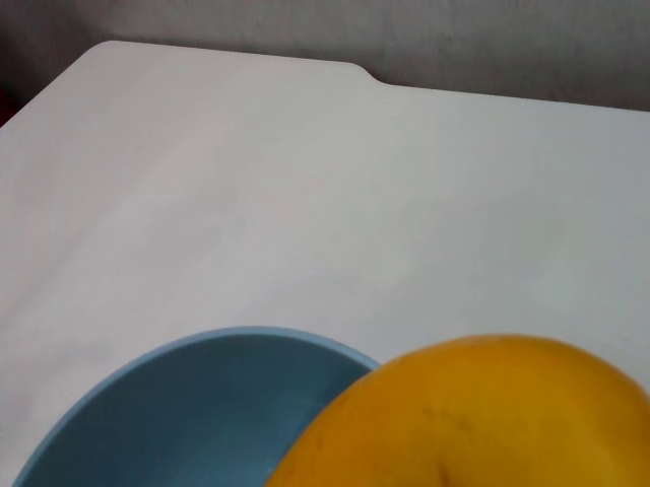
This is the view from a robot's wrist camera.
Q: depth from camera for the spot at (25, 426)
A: It's about 0.426 meters away.
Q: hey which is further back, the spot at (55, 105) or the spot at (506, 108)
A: The farther one is the spot at (55, 105).
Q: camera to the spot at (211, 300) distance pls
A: Somewhere near 0.446 meters.
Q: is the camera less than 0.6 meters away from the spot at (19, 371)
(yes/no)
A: yes
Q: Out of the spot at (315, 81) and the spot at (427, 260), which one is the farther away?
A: The spot at (315, 81) is the more distant one.
